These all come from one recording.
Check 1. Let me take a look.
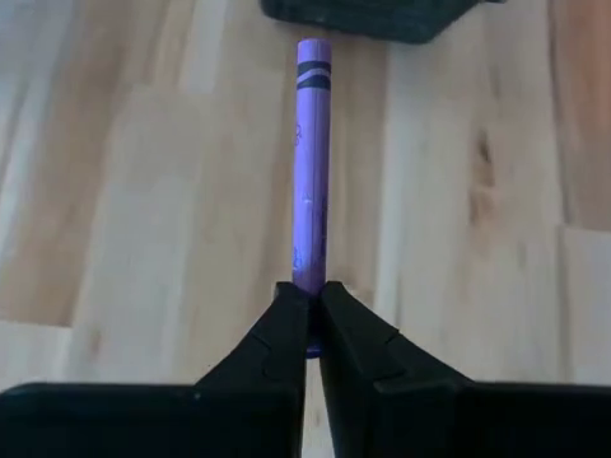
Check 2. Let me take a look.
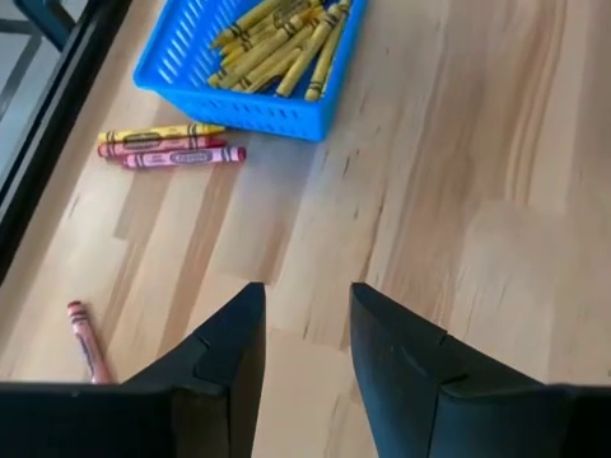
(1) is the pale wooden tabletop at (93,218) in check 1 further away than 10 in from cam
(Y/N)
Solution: N
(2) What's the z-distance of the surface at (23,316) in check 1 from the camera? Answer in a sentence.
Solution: The camera is separated from the surface at (23,316) in check 1 by 6.6 in.
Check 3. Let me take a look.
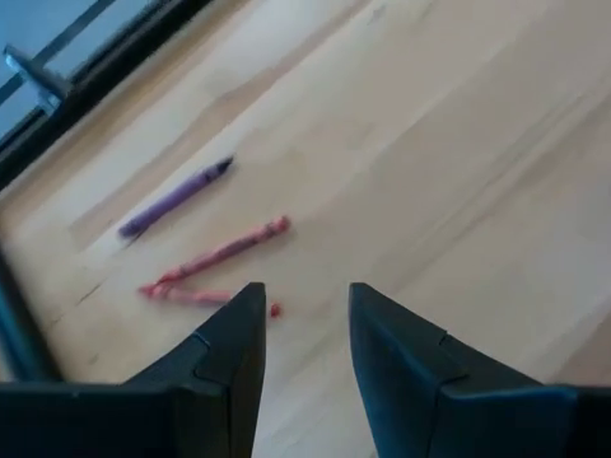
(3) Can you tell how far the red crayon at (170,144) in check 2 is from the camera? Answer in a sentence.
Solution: Relative to the camera, the red crayon at (170,144) in check 2 sits at a depth of 10.4 in.
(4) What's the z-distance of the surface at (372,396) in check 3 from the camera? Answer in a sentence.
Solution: The surface at (372,396) in check 3 lies at roughly 3.4 in from the camera.
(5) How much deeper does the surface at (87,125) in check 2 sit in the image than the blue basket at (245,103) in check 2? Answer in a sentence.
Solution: With the blue basket at (245,103) in check 2 set to zero depth, the surface at (87,125) in check 2 sits at 3.3 in.
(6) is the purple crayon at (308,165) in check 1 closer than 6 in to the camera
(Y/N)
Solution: Y
